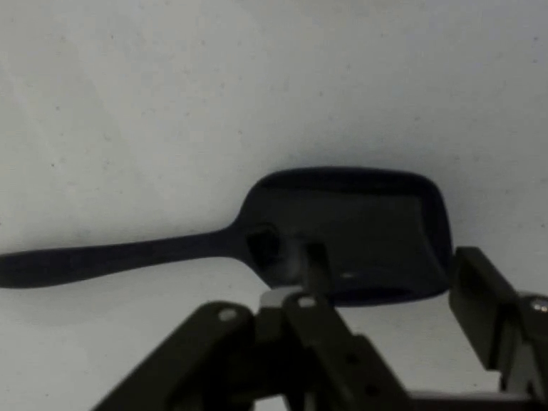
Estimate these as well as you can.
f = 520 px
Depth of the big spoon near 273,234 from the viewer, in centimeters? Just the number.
21.2
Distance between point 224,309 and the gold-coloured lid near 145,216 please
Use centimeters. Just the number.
not in view
